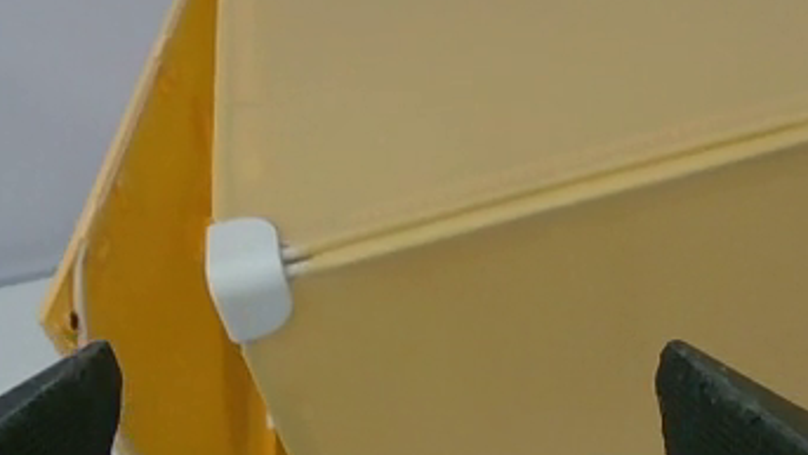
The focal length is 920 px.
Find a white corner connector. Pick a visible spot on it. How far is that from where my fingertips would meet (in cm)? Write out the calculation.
Where the fingertips would meet: pixel (381, 357), depth ≈ 14.9 cm
White corner connector: pixel (243, 251), depth ≈ 26.7 cm
Forward = object depth - fingertip depth = 26.7 - 14.9 = 11.8 cm
Right of the fingertips ≈ -4.2 cm
Down from the fingertips ≈ -1.4 cm
Distance = √(forward² + right² + down²) = √(11.8² + (-4.2)² + (-1.4)²) = 12.6 cm
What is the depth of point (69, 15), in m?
0.77
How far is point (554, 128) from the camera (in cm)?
28.8
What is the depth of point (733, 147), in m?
0.27
